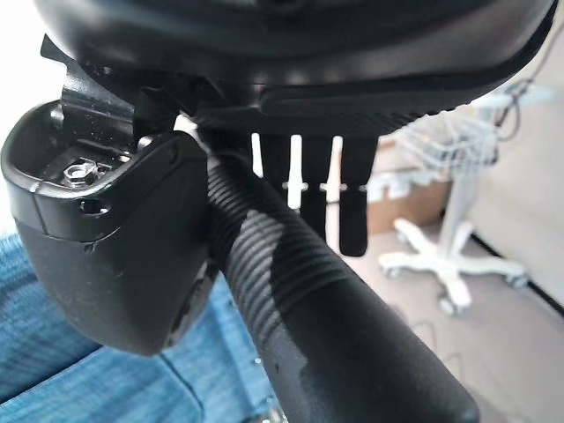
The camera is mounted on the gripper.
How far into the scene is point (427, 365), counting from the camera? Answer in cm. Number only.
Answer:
5.3
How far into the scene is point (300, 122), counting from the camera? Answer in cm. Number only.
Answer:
8.1
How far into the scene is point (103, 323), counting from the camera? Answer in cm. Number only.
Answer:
7.4
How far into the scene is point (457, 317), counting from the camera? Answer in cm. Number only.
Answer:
87.7
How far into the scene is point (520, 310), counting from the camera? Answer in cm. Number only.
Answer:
86.2
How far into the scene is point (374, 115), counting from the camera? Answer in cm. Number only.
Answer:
7.3
